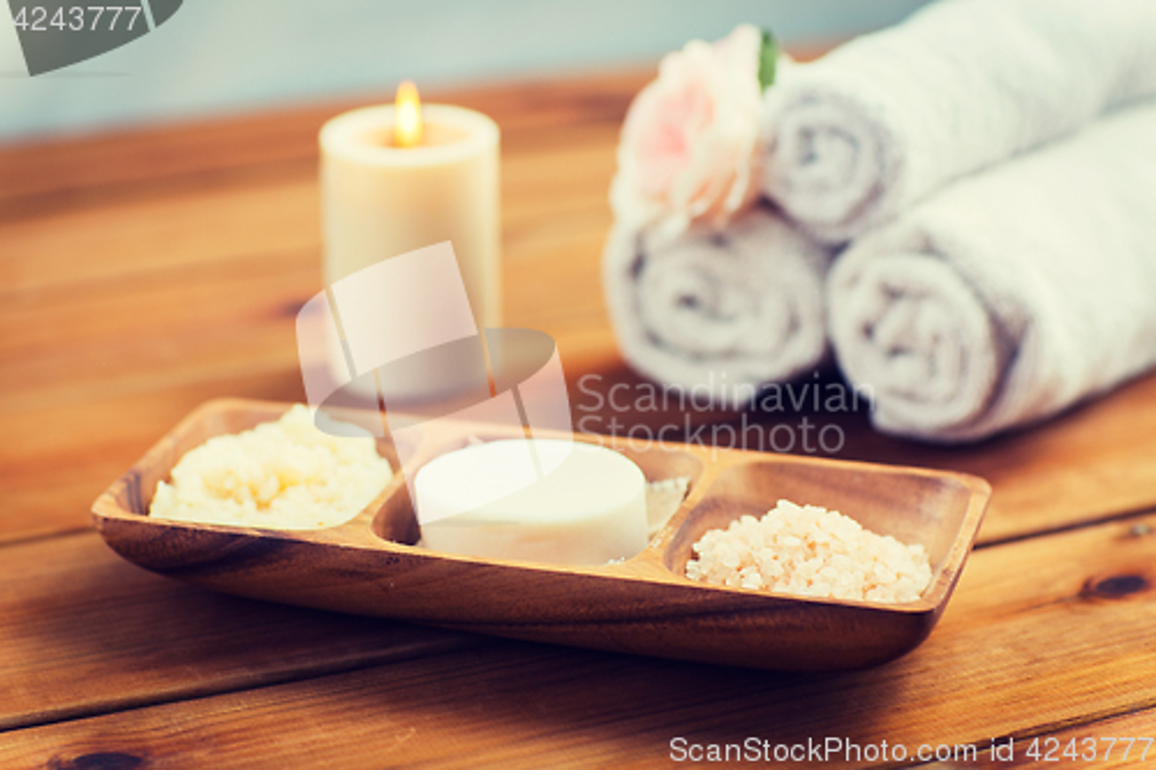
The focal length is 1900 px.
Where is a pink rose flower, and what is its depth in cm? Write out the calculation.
Pixel: (692, 137)
Opposite edges: (655, 232), (743, 26)
Span in pixels = √((743 - 655)² + (232 - 26)²) = 224 px
Actual span ≈ 8.2 cm
Depth = focal length × actual span / span in pixels = 1900 × 8.2 / 224 = 69.6 cm
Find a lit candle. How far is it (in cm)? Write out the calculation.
Pixel: (415, 193)
Opposite edges: (343, 114), (500, 324)
Span in pixels = √((500 - 343)² + (324 - 114)²) = 262 px
Actual span ≈ 9.9 cm
Depth = focal length × actual span / span in pixels = 1900 × 9.9 / 262 = 71.8 cm
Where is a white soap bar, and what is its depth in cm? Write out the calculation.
Pixel: (532, 502)
Opposite edges: (417, 498), (646, 507)
Span in pixels = √((646 - 417)² + (507 - 498)²) = 229 px
Actual span ≈ 6.8 cm
Depth = focal length × actual span / span in pixels = 1900 × 6.8 / 229 = 56.4 cm
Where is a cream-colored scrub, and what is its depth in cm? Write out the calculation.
Pixel: (273, 477)
Opposite edges: (153, 495), (389, 468)
Span in pixels = √((389 - 153)² + (495 - 468)²) = 238 px
Actual span ≈ 7.3 cm
Depth = focal length × actual span / span in pixels = 1900 × 7.3 / 238 = 58.3 cm
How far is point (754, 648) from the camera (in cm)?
52.7
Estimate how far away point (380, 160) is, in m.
0.705
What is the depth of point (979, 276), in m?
0.650
